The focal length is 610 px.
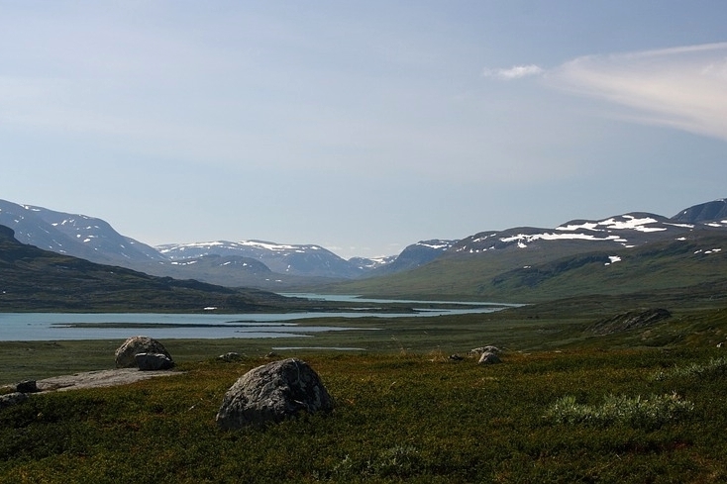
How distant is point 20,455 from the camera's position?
21.7 meters

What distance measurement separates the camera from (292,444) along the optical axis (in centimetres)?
2073

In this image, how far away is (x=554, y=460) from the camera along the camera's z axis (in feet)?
57.9

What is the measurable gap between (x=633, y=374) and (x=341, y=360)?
23.3m

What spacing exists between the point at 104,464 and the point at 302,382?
7.73 metres

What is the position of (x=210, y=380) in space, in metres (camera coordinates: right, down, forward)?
(-9.09, 8.24, 36.31)

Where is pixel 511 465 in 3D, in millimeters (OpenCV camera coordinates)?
(4218, 6376, 17406)

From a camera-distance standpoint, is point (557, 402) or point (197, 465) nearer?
point (197, 465)

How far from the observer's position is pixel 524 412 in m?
22.8

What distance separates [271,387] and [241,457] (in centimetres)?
439

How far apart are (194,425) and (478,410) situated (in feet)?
36.6

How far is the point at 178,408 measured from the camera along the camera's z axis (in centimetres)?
2720

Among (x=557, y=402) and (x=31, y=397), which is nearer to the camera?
(x=557, y=402)

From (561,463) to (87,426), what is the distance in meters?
18.1

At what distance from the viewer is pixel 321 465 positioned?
18.5 m

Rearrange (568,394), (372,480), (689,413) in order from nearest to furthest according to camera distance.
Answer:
(372,480) < (689,413) < (568,394)

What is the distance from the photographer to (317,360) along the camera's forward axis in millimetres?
47312

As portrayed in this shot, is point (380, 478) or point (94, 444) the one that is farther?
point (94, 444)

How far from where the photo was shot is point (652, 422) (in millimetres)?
20031

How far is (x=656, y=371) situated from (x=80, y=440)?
81.0 ft

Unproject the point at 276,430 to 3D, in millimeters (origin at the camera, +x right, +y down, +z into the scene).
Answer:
(-3158, 6857, 22266)

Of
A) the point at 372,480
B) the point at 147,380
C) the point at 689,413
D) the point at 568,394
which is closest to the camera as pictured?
the point at 372,480

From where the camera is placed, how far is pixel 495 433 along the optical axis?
67.4 ft
